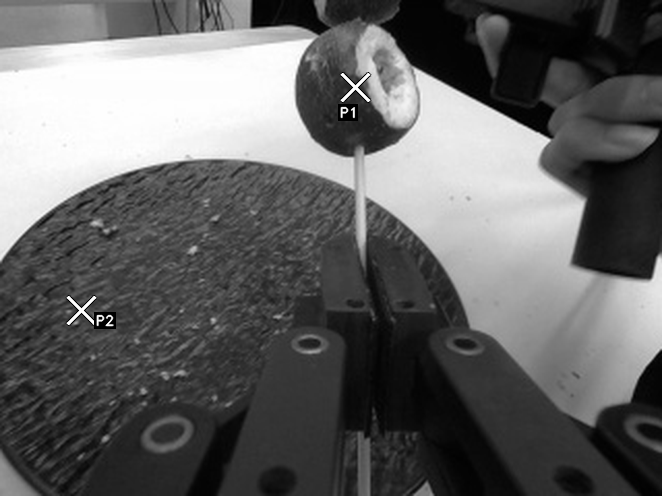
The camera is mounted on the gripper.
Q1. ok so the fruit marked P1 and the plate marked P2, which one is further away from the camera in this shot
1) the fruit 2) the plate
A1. 2

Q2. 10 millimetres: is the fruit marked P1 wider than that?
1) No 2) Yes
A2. 2

